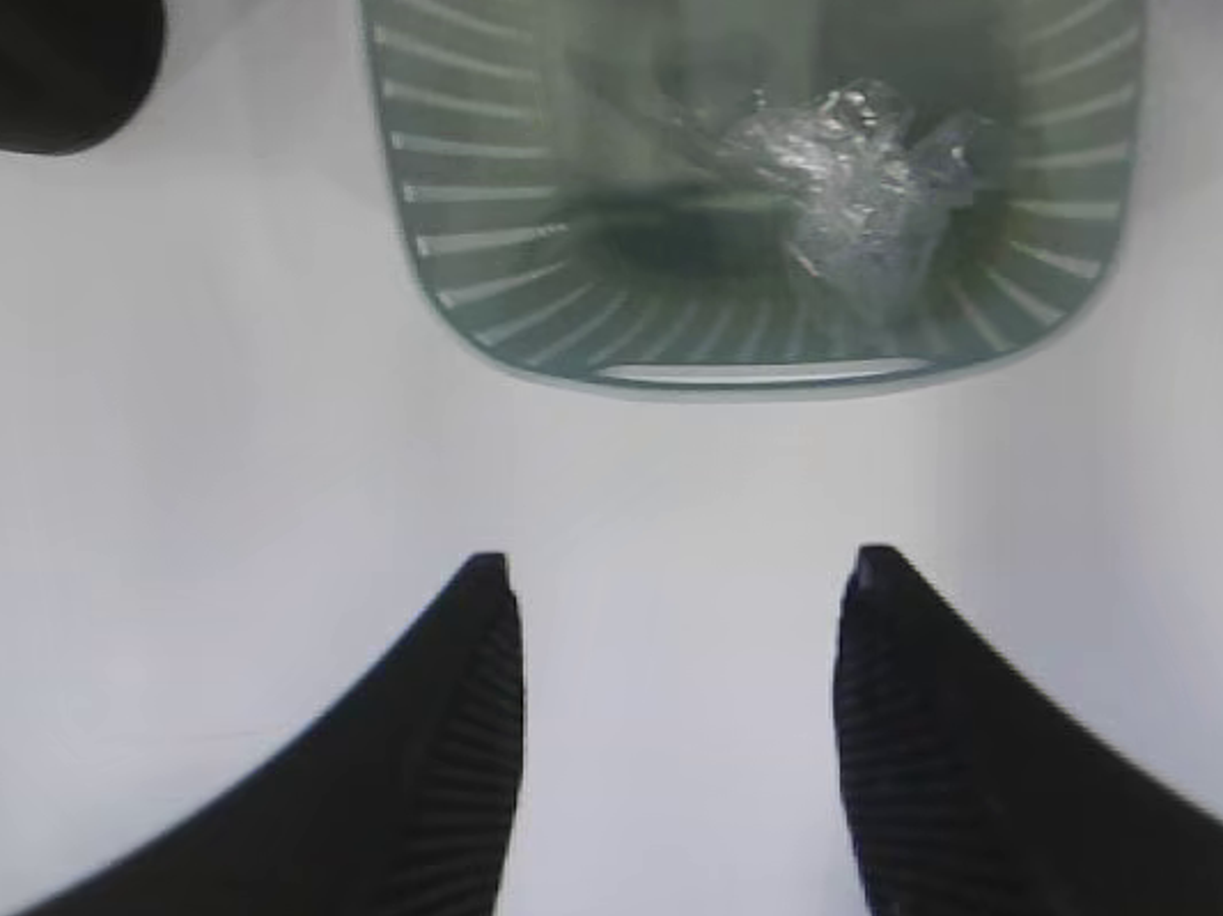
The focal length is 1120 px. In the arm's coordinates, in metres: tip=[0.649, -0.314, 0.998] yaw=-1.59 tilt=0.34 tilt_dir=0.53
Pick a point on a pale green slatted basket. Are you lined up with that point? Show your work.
Pale green slatted basket: at (414, 182)
Spot straight below the gripper: (760, 394)
Gap right in the image ≈ -0.076 m
Gap up in the image ≈ 0.043 m
Image right, in the arm's axes = (cos(yaw), sin(yaw)) = (cos(-1.59), sin(-1.59)) = (-0.019, -1.000)
Image up, in the arm's axes = (-sin(yaw), cos(yaw)) = (1.000, -0.019)
Move = gap right × image right + gap up × image up = -0.076 × (-0.019, -1.000) + 0.043 × (1.000, -0.019) = (0.044, 0.075) m
New position = tip + move = (0.649, -0.314) + (0.044, 0.075) = (0.693, -0.239) m
Length of the move = √(0.044² + 0.075²) = 0.087 m
Lined up (within 0.02 m)? 0.087 ≥ 0.02, so no
